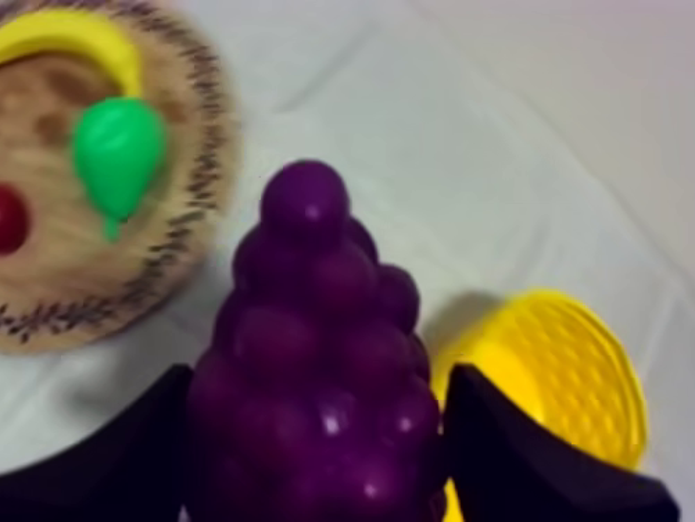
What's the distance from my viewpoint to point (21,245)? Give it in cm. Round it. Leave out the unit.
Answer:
31
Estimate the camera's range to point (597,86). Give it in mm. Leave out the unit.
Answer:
448
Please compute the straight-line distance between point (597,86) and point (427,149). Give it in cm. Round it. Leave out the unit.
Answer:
18
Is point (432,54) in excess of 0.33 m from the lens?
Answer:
yes
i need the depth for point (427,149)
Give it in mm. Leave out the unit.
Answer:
450
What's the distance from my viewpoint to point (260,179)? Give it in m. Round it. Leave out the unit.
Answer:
0.40
